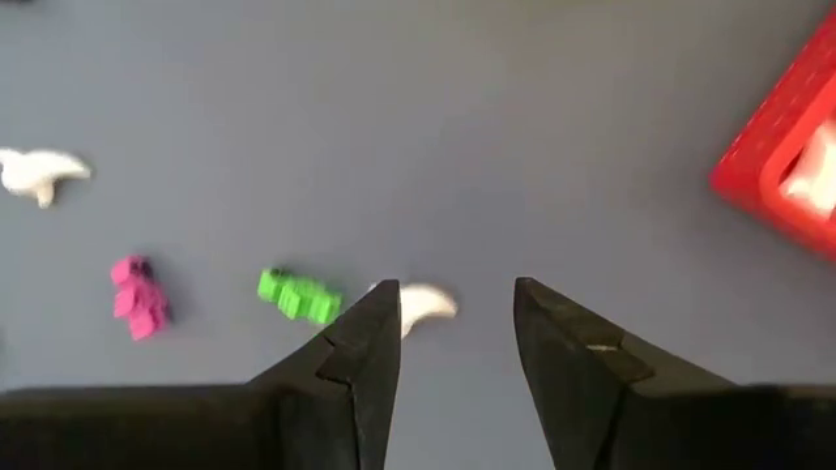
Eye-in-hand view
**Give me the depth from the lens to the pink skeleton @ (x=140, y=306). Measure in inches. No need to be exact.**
7 inches, roughly.

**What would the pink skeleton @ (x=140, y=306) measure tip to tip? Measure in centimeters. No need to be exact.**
Around 3 centimeters long.

